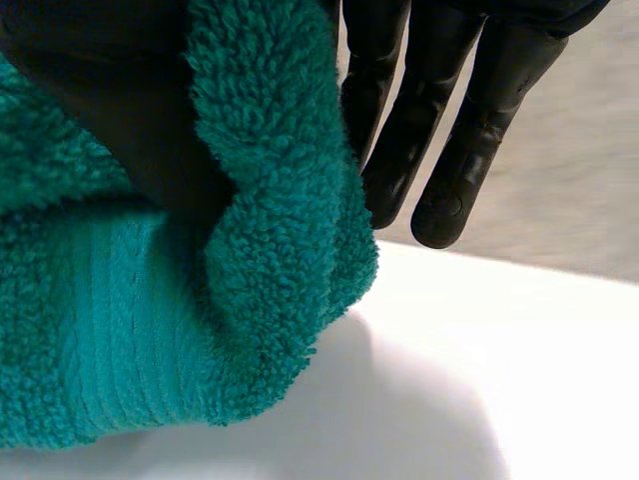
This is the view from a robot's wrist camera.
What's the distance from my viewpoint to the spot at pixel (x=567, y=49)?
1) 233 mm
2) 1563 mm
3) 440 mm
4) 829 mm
3)
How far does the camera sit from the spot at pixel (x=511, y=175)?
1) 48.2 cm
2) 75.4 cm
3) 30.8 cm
1)
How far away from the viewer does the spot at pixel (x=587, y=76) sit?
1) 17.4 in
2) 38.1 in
1)
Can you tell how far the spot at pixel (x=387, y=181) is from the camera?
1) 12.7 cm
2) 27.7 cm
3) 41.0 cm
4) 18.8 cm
1)
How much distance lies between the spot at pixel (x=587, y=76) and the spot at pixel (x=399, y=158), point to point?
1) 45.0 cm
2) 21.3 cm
1)
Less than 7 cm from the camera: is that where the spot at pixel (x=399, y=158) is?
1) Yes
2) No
2)
